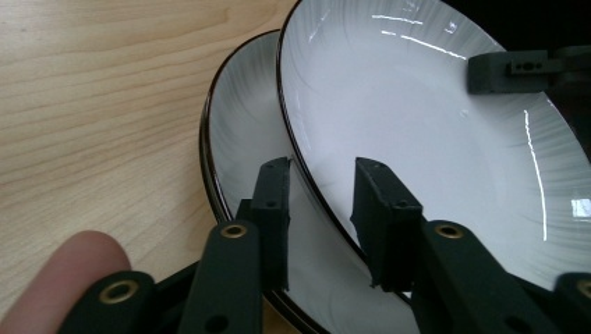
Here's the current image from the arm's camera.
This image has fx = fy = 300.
Prompt: Looking at this photo, what's the depth of the top plate seen at <418, 125>? Use mm. Leave out the unit.
Response: 178

Prompt: Which one is deeper in the image, pixel <390, 25> or pixel <319, 92>?
Response: pixel <390, 25>

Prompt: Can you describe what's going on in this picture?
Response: White dishes with dark rims sit on a light wood-grain surface, with one tilted above the rest. Black gripper jaws reach in from the bottom, and another black gripper-like piece is at the edge of the tilted dish on the right. A fingertip shows at the lower left.

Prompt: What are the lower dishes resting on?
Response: They are resting on a light wood-grain surface.

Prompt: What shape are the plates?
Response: The plates are round.

